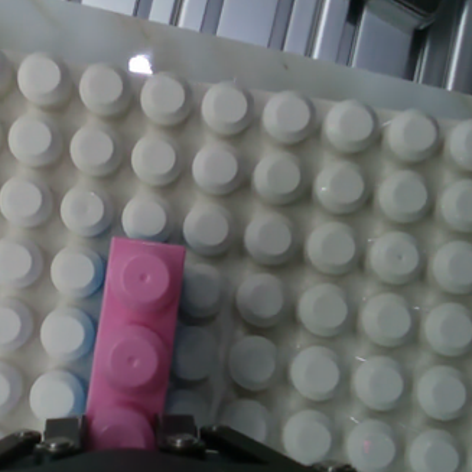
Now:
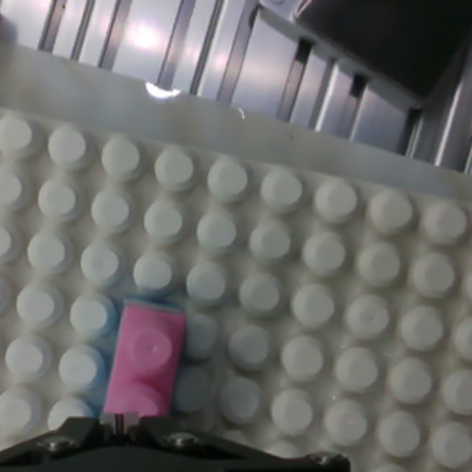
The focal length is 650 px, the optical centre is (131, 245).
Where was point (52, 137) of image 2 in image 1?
[22, 68]
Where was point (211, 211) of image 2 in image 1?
[207, 145]
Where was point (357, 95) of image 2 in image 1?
[354, 22]
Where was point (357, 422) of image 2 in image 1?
[391, 381]
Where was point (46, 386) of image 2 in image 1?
[27, 360]
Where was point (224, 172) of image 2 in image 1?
[220, 99]
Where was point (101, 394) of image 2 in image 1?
[92, 364]
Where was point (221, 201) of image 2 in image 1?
[218, 133]
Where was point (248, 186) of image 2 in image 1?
[248, 114]
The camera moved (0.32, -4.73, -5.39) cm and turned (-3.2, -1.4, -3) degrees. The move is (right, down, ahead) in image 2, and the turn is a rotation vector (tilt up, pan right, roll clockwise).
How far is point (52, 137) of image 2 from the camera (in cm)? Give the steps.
Match in image 1: (22, 68)
Lens distortion: small
Corrected for the turn = (22, 68) rotated by (3.2, 1.4, 3) degrees = (47, 24)
Shift in y = 24 - 137 = -113 px
Pixels from centre = 24 - 245 = -221 px
Depth = (focal length * move down - pixels from centre * move ahead) / shift = (650 * (-4.73) - (-221) * (-5.39)) / (-113) = (-3074.5 - 1191.19) / (-113) = -4265.69 / (-113) = 37.7 cm
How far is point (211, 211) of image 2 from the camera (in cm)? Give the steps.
Match in image 1: (207, 145)
Lens distortion: small
Corrected for the turn = (207, 145) rotated by (3.2, 1.4, 3) degrees = (230, 112)
Shift in y = 112 - 211 = -99 px
Pixels from centre = 112 - 245 = -133 px
Depth = (focal length * move down - pixels from centre * move ahead) / shift = (650 * (-4.73) - (-133) * (-5.39)) / (-99) = (-3074.5 - 716.87) / (-99) = -3791.37 / (-99) = 38.3 cm
